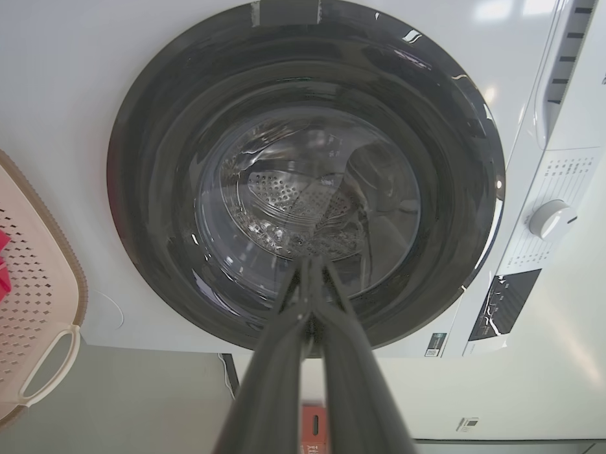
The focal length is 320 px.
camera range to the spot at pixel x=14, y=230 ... 44.3 centimeters.
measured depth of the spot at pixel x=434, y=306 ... 47.5 centimeters.
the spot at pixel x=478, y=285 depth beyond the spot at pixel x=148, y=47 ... 15.9 centimeters.
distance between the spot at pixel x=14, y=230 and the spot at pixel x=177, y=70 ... 32.6 centimeters.
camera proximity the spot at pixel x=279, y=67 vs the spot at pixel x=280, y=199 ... The spot at pixel x=279, y=67.
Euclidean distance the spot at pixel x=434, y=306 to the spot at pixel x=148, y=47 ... 51.1 centimeters.
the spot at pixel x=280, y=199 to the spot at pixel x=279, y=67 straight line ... 19.0 centimeters.
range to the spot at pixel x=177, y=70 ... 36.1 centimeters.
